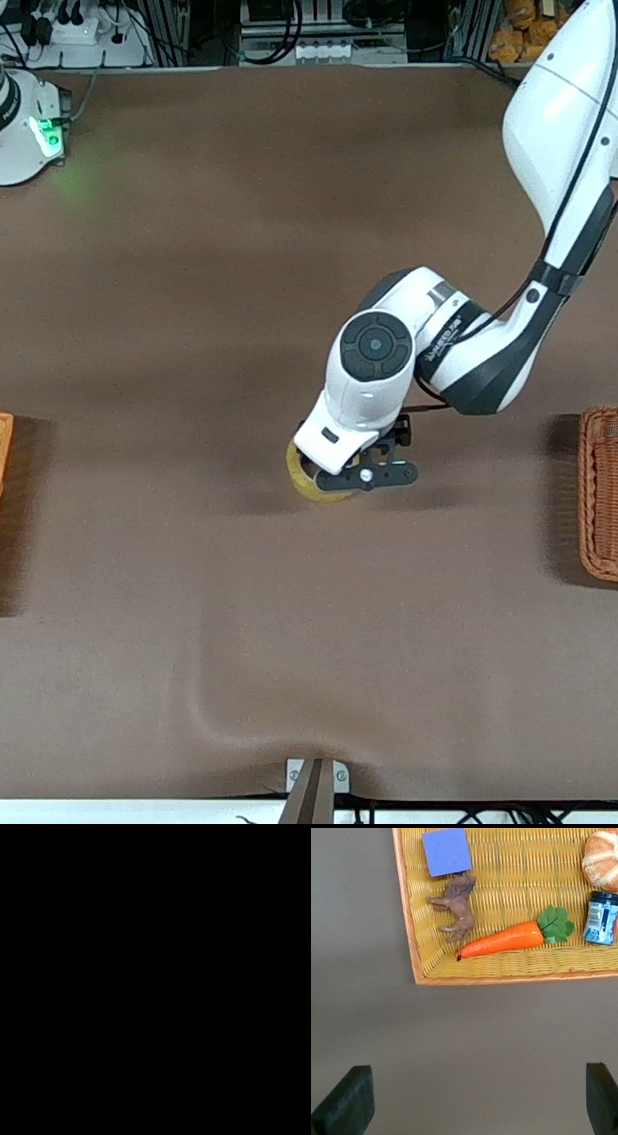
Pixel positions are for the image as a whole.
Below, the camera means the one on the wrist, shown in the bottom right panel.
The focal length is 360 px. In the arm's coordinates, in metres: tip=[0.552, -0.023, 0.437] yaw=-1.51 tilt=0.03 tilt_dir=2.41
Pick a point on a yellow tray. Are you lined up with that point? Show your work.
Yellow tray: pixel (531, 973)
Spot straight below the gripper: (500, 940)
Offset right in the image: about 0.045 m
Offset up in the image: about -0.046 m
Image right, in the arm's axes = (cos(yaw), sin(yaw)) = (cos(-1.51), sin(-1.51)) = (0.061, -0.998)
Image up, in the arm's axes = (-sin(yaw), cos(yaw)) = (0.998, 0.061)
Move = offset right * image right + offset up * image up = 0.045 * (0.061, -0.998) + (-0.046) * (0.998, 0.061) = (-0.043, -0.048) m
Goal = tip + move = (0.552, -0.023) + (-0.043, -0.048) = (0.509, -0.071) m
Length of the move = sqrt((-0.043)^2 + (-0.048)^2) = 0.064 m
Lined up (within 0.02 m)? 0.064 >= 0.02, so no
